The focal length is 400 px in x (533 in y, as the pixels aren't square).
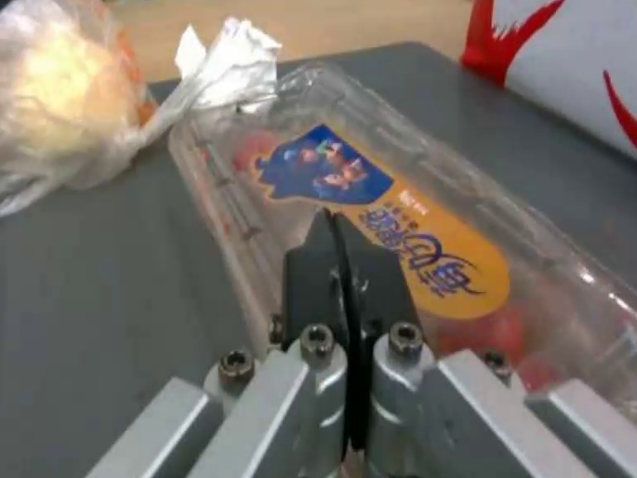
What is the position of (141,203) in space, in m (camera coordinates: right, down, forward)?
(-0.102, -0.016, 0.225)

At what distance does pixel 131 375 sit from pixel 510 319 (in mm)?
166

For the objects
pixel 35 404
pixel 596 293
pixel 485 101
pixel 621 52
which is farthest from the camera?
pixel 485 101

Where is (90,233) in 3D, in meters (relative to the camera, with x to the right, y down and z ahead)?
(-0.121, -0.002, 0.205)

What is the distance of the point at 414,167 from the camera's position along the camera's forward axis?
0.920ft

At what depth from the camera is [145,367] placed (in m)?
0.157

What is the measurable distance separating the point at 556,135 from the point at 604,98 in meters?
0.037

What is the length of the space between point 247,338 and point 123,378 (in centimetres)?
5.1

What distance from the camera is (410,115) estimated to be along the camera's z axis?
1.063 feet

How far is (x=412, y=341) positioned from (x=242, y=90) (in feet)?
0.731

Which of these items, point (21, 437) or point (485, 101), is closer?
point (21, 437)

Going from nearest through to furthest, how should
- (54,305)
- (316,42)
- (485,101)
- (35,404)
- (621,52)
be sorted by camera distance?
(35,404), (54,305), (621,52), (485,101), (316,42)

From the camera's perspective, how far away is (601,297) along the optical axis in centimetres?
20.6

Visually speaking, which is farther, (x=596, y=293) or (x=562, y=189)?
(x=562, y=189)

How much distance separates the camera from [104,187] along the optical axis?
234 mm

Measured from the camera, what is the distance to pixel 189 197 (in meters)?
0.232

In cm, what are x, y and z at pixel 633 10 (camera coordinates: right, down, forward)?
(18.7, -10.2, 24.8)

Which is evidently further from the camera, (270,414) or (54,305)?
(54,305)

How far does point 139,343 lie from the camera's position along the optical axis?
163 millimetres

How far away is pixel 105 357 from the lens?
0.518 feet

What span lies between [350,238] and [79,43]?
0.198 m

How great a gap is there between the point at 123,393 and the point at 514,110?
331 mm

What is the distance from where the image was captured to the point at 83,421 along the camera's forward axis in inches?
5.51
